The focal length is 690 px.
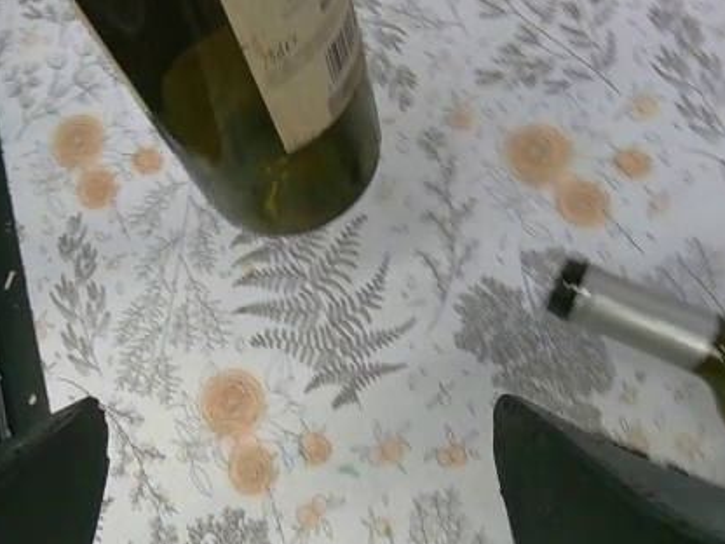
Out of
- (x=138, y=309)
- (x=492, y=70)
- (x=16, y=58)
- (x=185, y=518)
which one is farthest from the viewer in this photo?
(x=16, y=58)

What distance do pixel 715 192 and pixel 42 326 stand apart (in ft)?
1.373

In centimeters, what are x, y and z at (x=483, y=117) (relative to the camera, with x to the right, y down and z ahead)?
(7.5, -9.5, 44.3)

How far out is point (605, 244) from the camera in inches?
16.17

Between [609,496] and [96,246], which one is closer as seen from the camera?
[609,496]

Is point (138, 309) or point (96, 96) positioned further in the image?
point (96, 96)

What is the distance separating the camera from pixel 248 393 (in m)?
0.401

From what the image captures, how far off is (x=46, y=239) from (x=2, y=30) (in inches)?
6.96

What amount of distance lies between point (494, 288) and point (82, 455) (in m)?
0.313

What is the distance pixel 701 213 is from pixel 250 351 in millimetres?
275

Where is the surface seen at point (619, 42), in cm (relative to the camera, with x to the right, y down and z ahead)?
(15.9, -14.2, 45.0)

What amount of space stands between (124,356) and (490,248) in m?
0.234

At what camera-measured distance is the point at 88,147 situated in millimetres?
462

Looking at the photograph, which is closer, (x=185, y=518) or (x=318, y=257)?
(x=185, y=518)

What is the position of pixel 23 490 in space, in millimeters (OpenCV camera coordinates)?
(-52, 34, 99)

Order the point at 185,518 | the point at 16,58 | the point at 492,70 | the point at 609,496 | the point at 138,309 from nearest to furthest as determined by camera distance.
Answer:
1. the point at 609,496
2. the point at 185,518
3. the point at 138,309
4. the point at 492,70
5. the point at 16,58

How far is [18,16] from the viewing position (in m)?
0.502

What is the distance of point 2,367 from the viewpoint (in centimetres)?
42.4

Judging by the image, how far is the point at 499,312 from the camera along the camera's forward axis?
0.404m

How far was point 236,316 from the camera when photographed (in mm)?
416

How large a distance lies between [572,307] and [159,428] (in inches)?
9.64

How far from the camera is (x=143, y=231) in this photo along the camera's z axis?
0.439 metres

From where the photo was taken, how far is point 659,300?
314 mm
